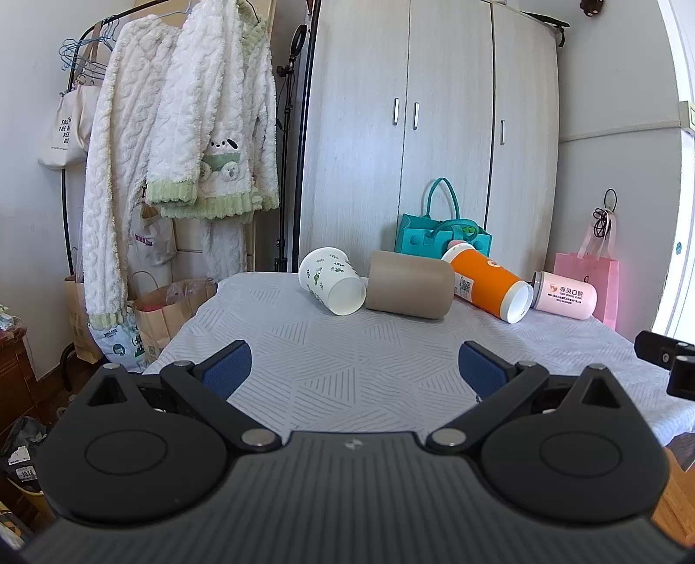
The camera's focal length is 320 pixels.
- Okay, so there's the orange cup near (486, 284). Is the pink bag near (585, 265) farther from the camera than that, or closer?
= farther
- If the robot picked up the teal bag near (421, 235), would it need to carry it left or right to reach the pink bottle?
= right
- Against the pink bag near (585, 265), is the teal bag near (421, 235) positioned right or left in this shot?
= left
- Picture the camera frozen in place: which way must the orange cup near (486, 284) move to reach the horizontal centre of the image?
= left
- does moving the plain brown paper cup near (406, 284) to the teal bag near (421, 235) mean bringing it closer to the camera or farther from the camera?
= farther
